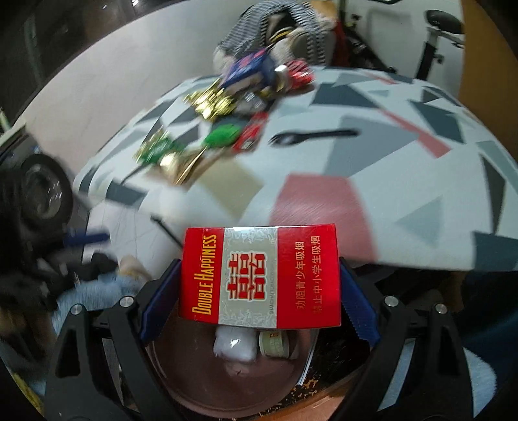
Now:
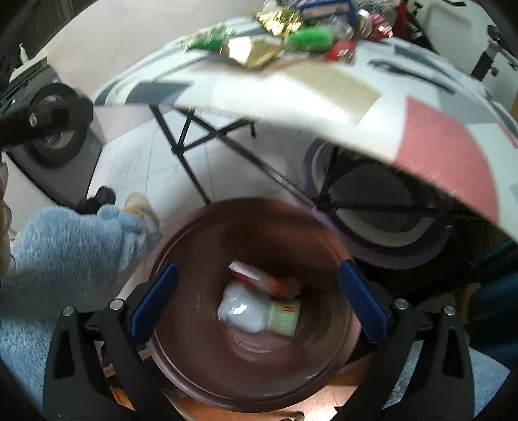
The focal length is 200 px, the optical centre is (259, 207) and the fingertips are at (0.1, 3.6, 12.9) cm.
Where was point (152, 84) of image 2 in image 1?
[120, 186]
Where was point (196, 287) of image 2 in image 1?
[191, 333]
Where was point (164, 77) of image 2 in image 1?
[129, 180]
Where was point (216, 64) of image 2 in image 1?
[159, 175]
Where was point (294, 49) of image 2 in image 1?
[211, 147]
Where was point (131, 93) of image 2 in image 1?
[108, 191]
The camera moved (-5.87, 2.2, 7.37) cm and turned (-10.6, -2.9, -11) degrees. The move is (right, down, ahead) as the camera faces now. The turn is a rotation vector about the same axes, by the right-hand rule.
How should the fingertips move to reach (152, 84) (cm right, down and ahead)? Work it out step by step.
Match in image 1: (120, 186)
Lens distortion: too large to triangulate
Estimated depth ≈ 16.1 cm
Right of the camera ≈ -11.5 cm
Down from the camera ≈ -13.3 cm
Offset = (right, down, depth) - fingertips = (-11.5, -13.3, 16.1) - (0.1, 3.6, 12.9) = (-11.6, -16.9, 3.2) cm
Between the fingers? no
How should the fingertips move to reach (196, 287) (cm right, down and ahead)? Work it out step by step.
Match in image 1: (191, 333)
Lens distortion: too large to triangulate
Estimated depth ≈ 33.5 cm
Right of the camera ≈ -11.6 cm
Down from the camera ≈ 14.7 cm
Offset = (right, down, depth) - fingertips = (-11.6, 14.7, 33.5) - (0.1, 3.6, 12.9) = (-11.7, 11.1, 20.6) cm
Between the fingers? no
